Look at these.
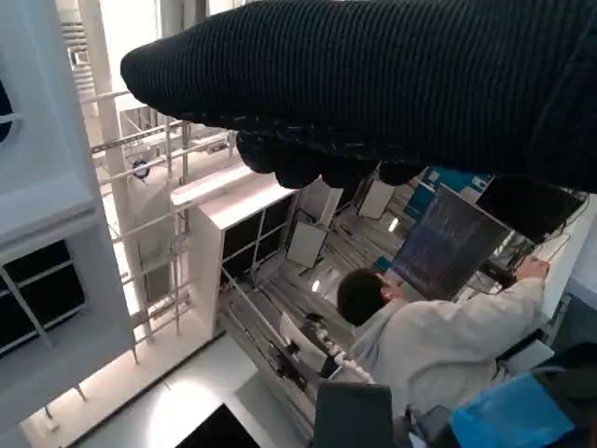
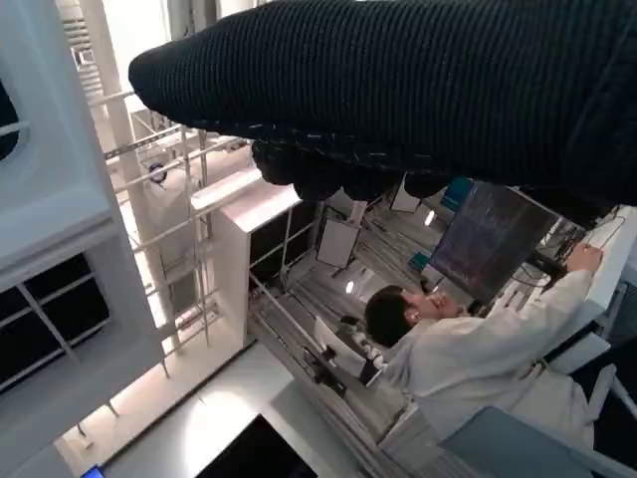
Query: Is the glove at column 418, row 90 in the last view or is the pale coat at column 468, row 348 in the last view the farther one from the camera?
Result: pale coat
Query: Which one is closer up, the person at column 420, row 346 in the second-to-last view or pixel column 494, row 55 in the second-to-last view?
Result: pixel column 494, row 55 in the second-to-last view
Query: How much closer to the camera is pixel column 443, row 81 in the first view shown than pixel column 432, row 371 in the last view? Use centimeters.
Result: 102.9
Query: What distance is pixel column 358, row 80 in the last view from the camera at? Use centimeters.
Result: 6.3
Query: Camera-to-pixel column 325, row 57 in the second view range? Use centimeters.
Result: 6.4
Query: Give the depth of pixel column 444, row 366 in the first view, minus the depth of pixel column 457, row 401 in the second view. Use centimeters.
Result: -13.9
